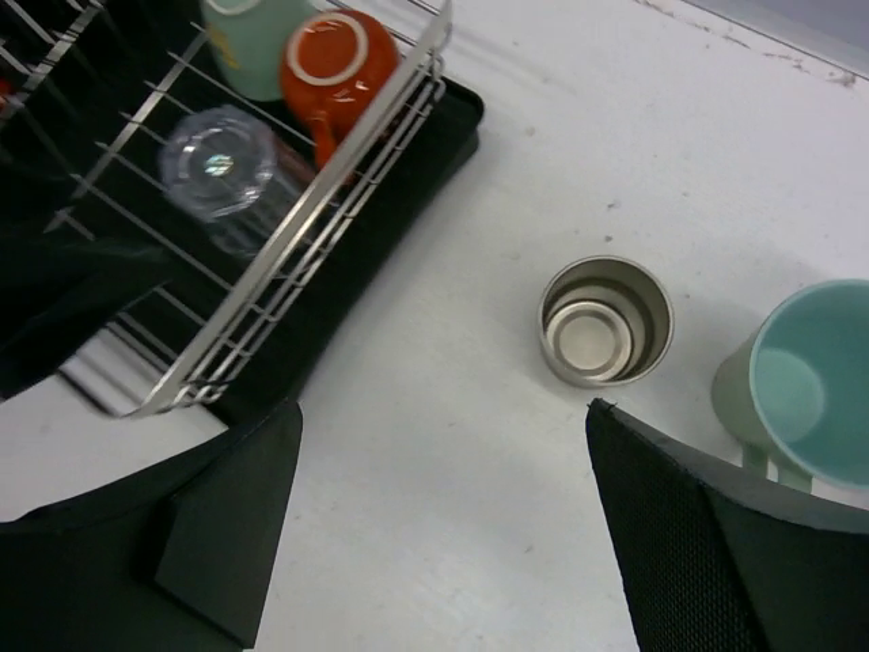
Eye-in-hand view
Question: If a vertical line swept across the image from right to left, which would it hit last: the green mug at x=249, y=30 or the teal cup at x=792, y=393?
Answer: The green mug.

Question: Were the photo printed and hung upside down on a wall, which of the green mug at x=249, y=30 or the teal cup at x=792, y=393 would be seen nearer the floor?
Answer: The green mug.

Question: Suppose the green mug at x=249, y=30 stays put and the teal cup at x=792, y=393 is blown toward it. Would the teal cup at x=792, y=393 drift to the right in the photo?
Answer: No.

Question: Sliding a ruler held flat across the picture from its bottom edge upward, which of the teal cup at x=792, y=393 or the green mug at x=249, y=30 does the ruler reach first?
Answer: The teal cup.

